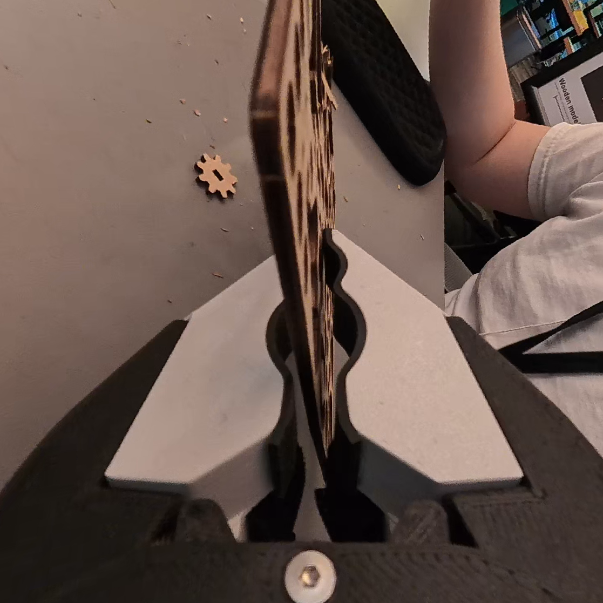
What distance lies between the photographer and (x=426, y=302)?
0.10m

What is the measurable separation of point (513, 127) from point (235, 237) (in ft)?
1.33

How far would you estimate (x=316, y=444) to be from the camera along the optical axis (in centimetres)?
13.1

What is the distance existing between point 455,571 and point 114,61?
0.21m

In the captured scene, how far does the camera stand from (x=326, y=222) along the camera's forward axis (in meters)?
0.14

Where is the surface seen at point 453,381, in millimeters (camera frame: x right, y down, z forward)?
(28, 14, 80)

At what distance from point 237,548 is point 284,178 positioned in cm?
4.5

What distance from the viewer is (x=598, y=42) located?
2.301ft

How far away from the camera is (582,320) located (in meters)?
0.31

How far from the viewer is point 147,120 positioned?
191mm

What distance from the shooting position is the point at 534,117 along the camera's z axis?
0.78m

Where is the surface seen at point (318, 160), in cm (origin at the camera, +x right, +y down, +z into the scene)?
(0.5, -3.6, 10.8)

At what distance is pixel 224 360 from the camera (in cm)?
8.7

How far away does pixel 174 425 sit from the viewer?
7.5 centimetres

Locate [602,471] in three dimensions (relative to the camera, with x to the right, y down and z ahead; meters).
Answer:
(0.045, 0.025, 0.065)
